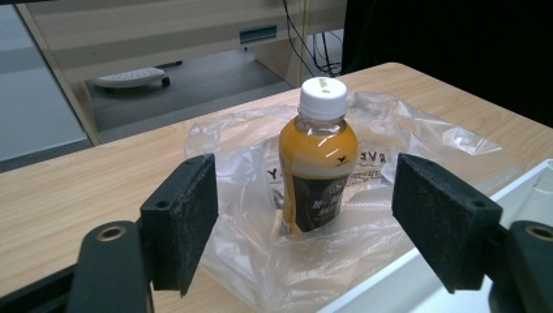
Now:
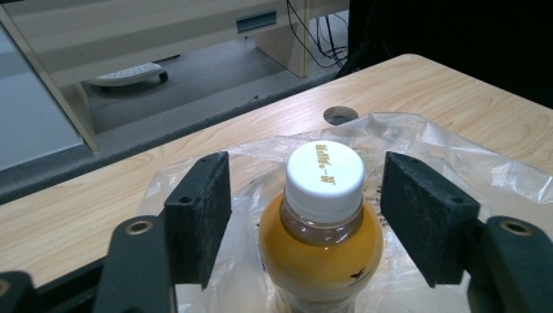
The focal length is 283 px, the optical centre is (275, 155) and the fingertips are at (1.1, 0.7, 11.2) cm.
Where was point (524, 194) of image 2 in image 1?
[465, 149]
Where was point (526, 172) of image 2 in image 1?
[467, 135]
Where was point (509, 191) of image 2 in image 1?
[455, 148]
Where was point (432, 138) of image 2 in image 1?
[401, 112]
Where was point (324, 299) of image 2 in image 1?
[320, 175]
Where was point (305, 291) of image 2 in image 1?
[306, 170]
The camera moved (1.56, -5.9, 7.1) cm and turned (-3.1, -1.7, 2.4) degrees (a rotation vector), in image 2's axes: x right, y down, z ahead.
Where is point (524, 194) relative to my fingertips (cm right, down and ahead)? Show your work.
In image 1: (465, 149)
Lens distortion: small
Corrected for the turn = (465, 149) rotated by (3.1, 1.7, -2.4) degrees = (477, 125)
Parallax in y = 125 - 194 = -69 px
Pixels from centre = 125 - 155 = -30 px
Depth = (focal length · move down - pixels from centre · move ahead) / parallax = (283 · (-5.9) - (-30) · 7.1) / (-69) = (-1669.7 - (-213)) / (-69) = -1456.7 / (-69) = 21.1 cm
Right of the camera ≈ 18.8 cm
Down from the camera ≈ 3.0 cm
From the fingertips = (right, down, depth) - fingertips = (18.8, 3.0, 21.1) - (1.1, 0.7, 11.2) = (17.7, 2.3, 9.9) cm
Would the fingertips close on that exact spot? no
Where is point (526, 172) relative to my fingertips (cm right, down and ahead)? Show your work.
In image 1: (467, 135)
Lens distortion: small
Corrected for the turn = (467, 135) rotated by (3.1, 1.7, -2.4) degrees = (479, 111)
Parallax in y = 111 - 172 = -61 px
Pixels from centre = 111 - 155 = -44 px
Depth = (focal length · move down - pixels from centre · move ahead) / parallax = (283 · (-5.9) - (-44) · 7.1) / (-61) = (-1669.7 - (-312.4)) / (-61) = -1357.3 / (-61) = 22.3 cm
Right of the camera ≈ 20.0 cm
Down from the camera ≈ 1.3 cm
From the fingertips = (right, down, depth) - fingertips = (20.0, 1.3, 22.3) - (1.1, 0.7, 11.2) = (18.9, 0.6, 11.1) cm
Would the fingertips close on that exact spot? no
